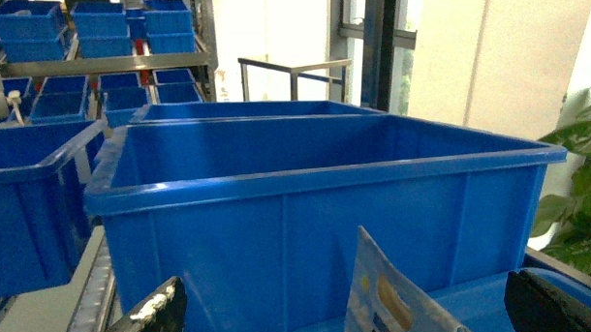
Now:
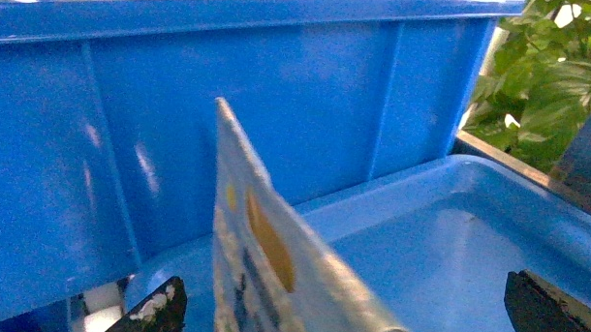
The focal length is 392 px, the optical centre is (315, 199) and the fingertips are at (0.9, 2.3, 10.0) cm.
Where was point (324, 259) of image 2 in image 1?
[429, 301]
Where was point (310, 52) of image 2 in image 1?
[406, 195]
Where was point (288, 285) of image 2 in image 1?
[406, 326]
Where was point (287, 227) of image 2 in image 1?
[408, 291]
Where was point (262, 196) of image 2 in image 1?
[390, 278]
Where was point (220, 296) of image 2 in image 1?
out of view
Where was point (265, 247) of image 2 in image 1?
[391, 308]
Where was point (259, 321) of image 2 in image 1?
out of view
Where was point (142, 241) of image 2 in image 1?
[289, 319]
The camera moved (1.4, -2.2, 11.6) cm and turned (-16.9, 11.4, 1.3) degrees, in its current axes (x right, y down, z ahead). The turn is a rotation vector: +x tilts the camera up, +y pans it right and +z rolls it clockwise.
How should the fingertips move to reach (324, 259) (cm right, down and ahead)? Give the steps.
Match in image 1: (429, 301)
Lens distortion: small
Without the rotation = (429, 301) rotated by (16.9, -11.4, -1.3) degrees = (346, 180)
Disparity in y = 180 - 259 = -79 px
Pixels from centre = 180 - 199 = -19 px
Depth = (focal length · move down - pixels from centre · move ahead) / disparity = (392 · (-2.2) - (-19) · 11.6) / (-79) = (-862.4 - (-220.4)) / (-79) = -642 / (-79) = 8.1 cm
Right of the camera = (x - centre x) · depth / focal length = (324 - 315) · 8.1 / 392 = 0.2 cm
Down from the camera = (y - centre y) · depth / focal length = (259 - 199) · 8.1 / 392 = 1.2 cm
From the fingertips = (right, down, depth) - fingertips = (0.2, 1.2, 8.1) - (0.9, 2.3, 10.0) = (-0.7, -1.1, -1.9) cm
Between the fingers? no
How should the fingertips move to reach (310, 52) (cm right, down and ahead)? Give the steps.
Match in image 1: (406, 195)
Lens distortion: small
Without the rotation = (406, 195) rotated by (16.9, -11.4, -1.3) degrees = (327, 76)
Disparity in y = 76 - 52 = 24 px
Pixels from centre = 76 - 199 = -123 px
Depth = (focal length · move down - pixels from centre · move ahead) / disparity = (392 · (-2.2) - (-123) · 11.6) / 24 = (-862.4 - (-1426.8)) / 24 = 564.4 / 24 = 23.5 cm
Right of the camera = (x - centre x) · depth / focal length = (310 - 315) · 23.5 / 392 = -0.3 cm
Down from the camera = (y - centre y) · depth / focal length = (52 - 199) · 23.5 / 392 = -8.8 cm
From the fingertips = (right, down, depth) - fingertips = (-0.3, -8.8, 23.5) - (0.9, 2.3, 10.0) = (-1.2, -11.1, 13.5) cm
Between the fingers? no
